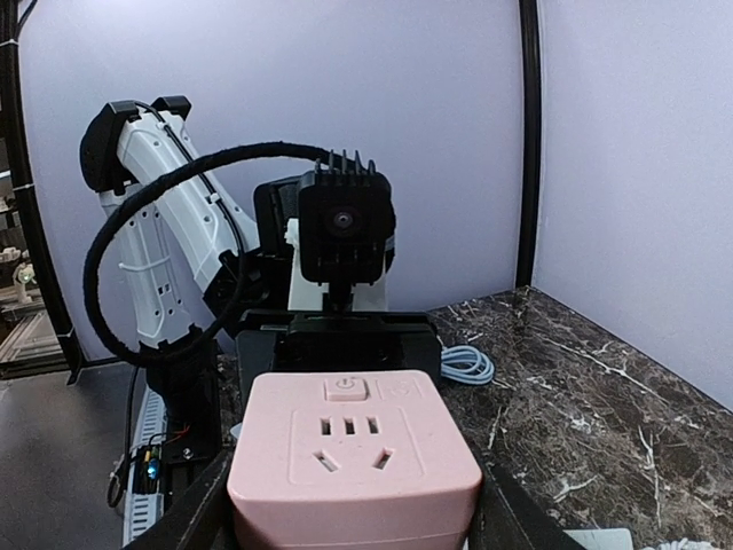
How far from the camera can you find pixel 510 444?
0.45 metres

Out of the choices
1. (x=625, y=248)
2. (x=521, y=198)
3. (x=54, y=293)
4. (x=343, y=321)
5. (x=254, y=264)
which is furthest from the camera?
(x=521, y=198)

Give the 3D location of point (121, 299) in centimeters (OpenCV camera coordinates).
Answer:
(-42.9, 4.3, 63.3)

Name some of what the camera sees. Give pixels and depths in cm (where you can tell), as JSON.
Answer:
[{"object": "marble", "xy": [596, 401], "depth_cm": 48.9}, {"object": "coiled pale blue cable", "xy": [465, 364]}]

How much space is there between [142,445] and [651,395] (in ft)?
2.49

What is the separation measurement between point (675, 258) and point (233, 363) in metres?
0.79

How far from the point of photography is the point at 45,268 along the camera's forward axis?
21.63 inches

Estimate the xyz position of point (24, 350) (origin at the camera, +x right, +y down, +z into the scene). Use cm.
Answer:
(-76.3, 17.0, 67.0)

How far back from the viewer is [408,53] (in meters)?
0.65

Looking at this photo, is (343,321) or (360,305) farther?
(360,305)

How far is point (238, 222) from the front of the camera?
0.32m

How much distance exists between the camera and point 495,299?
2.691 ft

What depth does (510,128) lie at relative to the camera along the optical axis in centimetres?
78.3

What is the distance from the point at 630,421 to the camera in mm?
438

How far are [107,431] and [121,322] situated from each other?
233mm

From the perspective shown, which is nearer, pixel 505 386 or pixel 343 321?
pixel 343 321

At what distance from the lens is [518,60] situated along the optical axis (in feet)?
2.40

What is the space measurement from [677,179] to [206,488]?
0.73 m
